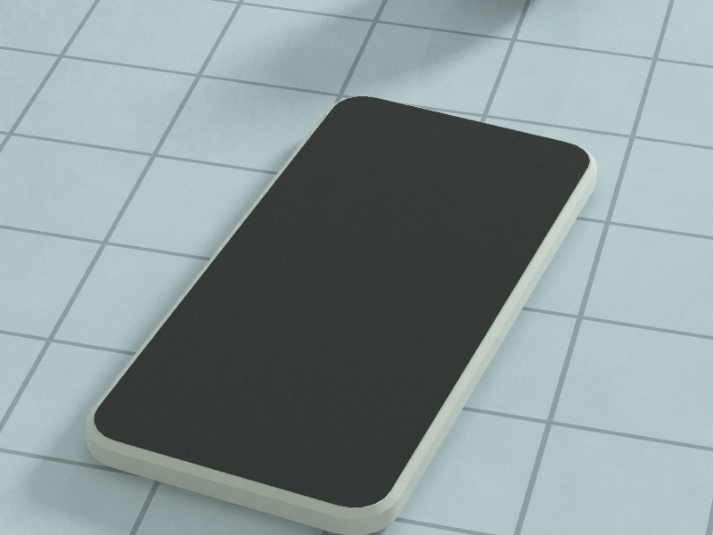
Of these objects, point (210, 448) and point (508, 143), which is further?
point (508, 143)

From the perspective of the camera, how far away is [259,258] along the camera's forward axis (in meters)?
0.609

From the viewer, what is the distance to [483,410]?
57.5 cm

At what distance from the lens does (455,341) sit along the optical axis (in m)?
0.583

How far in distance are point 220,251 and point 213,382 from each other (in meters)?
0.052

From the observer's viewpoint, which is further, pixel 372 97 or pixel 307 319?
pixel 372 97

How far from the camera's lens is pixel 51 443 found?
1.854 ft

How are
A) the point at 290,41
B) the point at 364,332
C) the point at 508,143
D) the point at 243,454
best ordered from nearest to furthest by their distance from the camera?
the point at 243,454 < the point at 364,332 < the point at 508,143 < the point at 290,41

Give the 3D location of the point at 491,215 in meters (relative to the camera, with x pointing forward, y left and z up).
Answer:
(0.624, -0.034, 0.013)

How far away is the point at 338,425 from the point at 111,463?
52mm

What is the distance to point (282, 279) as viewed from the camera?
0.602 m

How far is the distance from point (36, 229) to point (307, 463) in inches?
4.84

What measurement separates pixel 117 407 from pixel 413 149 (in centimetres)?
12.7

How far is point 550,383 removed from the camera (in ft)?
1.914

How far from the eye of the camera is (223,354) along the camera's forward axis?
57.8 cm

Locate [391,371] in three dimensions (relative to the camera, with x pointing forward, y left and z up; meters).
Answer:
(0.574, -0.008, -0.024)

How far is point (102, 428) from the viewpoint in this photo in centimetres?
55.7

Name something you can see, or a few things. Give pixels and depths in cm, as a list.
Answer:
- phone (346, 316): 59.0 cm
